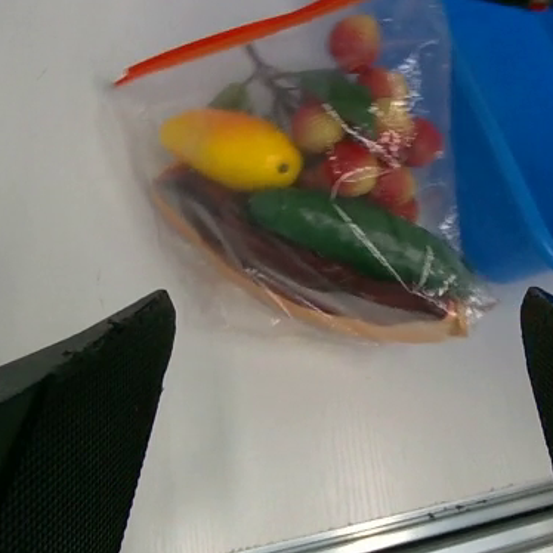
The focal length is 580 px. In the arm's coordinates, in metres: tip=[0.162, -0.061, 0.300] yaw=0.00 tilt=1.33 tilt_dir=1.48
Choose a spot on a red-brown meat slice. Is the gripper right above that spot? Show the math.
Red-brown meat slice: pixel (303, 280)
Spot straight below the gripper: (208, 424)
Offset right in the image ≈ 0.045 m
Offset up in the image ≈ 0.085 m
Image right, in the arm's axes = (cos(yaw), sin(yaw)) = (cos(0.00), sin(0.00)) = (1.000, 0.000)
Image up, in the arm's axes = (-sin(yaw), cos(yaw)) = (0.000, 1.000)
Move = offset right · image right + offset up · image up = 0.045 · (1.000, 0.000) + 0.085 · (0.000, 1.000) = (0.045, 0.085) m
New position = tip + move = (0.162, -0.061) + (0.045, 0.085) = (0.207, 0.024) m
Length of the move = √(0.045² + 0.085²) = 0.096 m
Lined up (within 0.02 m)? 0.096 ≥ 0.02, so no
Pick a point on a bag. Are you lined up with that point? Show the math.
Bag: pixel (318, 198)
Spot straight below the gripper: (208, 424)
Offset right in the image ≈ 0.044 m
Offset up in the image ≈ 0.128 m
Image right, in the arm's axes = (cos(yaw), sin(yaw)) = (cos(0.00), sin(0.00)) = (1.000, 0.000)
Image up, in the arm's axes = (-sin(yaw), cos(yaw)) = (0.000, 1.000)
Move = offset right · image right + offset up · image up = 0.044 · (1.000, 0.000) + 0.128 · (0.000, 1.000) = (0.044, 0.128) m
New position = tip + move = (0.162, -0.061) + (0.044, 0.128) = (0.206, 0.067) m
Length of the move = √(0.044² + 0.128²) = 0.135 m
Lined up (within 0.02 m)? 0.135 ≥ 0.02, so no
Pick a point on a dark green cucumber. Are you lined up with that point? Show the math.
Dark green cucumber: pixel (354, 234)
Spot straight below the gripper: (208, 424)
Offset right in the image ≈ 0.067 m
Offset up in the image ≈ 0.106 m
Image right, in the arm's axes = (cos(yaw), sin(yaw)) = (cos(0.00), sin(0.00)) = (1.000, 0.000)
Image up, in the arm's axes = (-sin(yaw), cos(yaw)) = (0.000, 1.000)
Move = offset right · image right + offset up · image up = 0.067 · (1.000, 0.000) + 0.106 · (0.000, 1.000) = (0.067, 0.106) m
New position = tip + move = (0.162, -0.061) + (0.067, 0.106) = (0.229, 0.045) m
Length of the move = √(0.067² + 0.106²) = 0.125 m
Lined up (within 0.02 m)? 0.125 ≥ 0.02, so no
